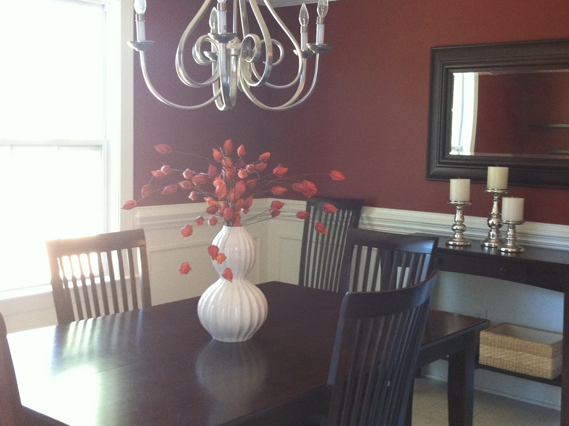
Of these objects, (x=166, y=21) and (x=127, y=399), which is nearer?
(x=127, y=399)

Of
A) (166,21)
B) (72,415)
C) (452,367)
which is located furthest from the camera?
(166,21)

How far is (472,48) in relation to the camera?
148 inches

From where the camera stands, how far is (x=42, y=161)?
3626 mm

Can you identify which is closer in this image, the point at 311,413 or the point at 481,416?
the point at 311,413

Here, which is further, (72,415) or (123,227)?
(123,227)

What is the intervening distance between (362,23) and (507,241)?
1682mm

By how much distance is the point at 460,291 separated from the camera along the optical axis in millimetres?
3925

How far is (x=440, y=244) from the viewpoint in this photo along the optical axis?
3727 millimetres

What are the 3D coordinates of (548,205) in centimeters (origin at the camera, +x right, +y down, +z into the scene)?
(141, -4, 357)

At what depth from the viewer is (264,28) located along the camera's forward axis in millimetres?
2204

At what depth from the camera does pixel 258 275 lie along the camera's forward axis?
4.82 metres

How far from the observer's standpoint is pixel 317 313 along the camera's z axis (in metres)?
2.59

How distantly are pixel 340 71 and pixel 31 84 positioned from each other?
1867 mm

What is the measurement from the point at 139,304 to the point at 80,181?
918mm

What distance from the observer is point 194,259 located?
4.36 metres

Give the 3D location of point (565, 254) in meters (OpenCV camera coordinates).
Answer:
(1.40, 0.21, 3.35)

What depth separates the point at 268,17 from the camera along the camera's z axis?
15.0ft

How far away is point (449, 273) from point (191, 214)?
1.62 meters

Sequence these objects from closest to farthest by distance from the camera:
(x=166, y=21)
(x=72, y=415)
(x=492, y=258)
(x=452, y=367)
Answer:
(x=72, y=415) < (x=452, y=367) < (x=492, y=258) < (x=166, y=21)

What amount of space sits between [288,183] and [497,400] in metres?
1.91

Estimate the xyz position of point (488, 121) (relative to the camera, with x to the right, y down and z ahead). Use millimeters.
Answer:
(1142, -513, 3756)

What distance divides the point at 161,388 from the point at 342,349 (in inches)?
20.0
